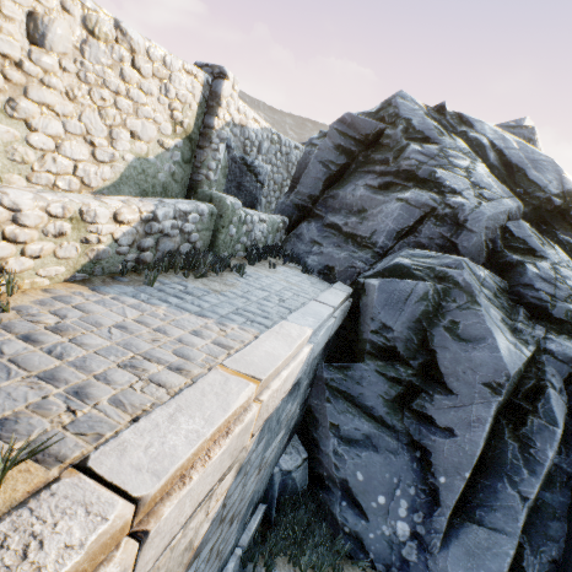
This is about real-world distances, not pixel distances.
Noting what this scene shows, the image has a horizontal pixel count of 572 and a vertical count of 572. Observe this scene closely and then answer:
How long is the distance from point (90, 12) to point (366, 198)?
621 centimetres

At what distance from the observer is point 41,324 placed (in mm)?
3073

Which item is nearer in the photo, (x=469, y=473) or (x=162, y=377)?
(x=162, y=377)

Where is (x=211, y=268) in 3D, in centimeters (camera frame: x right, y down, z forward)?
(-127, -30, 660)

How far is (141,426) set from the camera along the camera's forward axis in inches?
82.7

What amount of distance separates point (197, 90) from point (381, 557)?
7847mm

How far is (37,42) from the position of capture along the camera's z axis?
384cm

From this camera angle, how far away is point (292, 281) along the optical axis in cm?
746

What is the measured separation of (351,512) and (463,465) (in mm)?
1812

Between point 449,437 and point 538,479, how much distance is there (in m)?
1.22

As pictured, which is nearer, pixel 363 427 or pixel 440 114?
pixel 363 427

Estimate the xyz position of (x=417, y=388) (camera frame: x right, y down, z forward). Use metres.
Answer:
(2.14, 1.68, 6.52)

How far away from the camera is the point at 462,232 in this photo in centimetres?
753

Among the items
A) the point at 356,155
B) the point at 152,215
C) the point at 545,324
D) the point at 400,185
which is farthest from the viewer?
the point at 356,155

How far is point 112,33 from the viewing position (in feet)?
15.2

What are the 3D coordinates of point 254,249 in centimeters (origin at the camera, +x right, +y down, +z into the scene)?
(-67, -74, 815)

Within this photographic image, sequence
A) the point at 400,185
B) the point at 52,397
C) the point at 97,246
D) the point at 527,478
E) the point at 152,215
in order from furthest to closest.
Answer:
the point at 400,185 → the point at 527,478 → the point at 152,215 → the point at 97,246 → the point at 52,397

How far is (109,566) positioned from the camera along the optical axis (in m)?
1.48

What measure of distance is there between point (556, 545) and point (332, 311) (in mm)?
4760

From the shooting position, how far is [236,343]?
3910 mm

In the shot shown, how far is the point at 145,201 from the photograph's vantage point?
514cm

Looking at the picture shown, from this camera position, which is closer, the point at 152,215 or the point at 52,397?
the point at 52,397

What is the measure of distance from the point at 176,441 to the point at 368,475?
4924mm
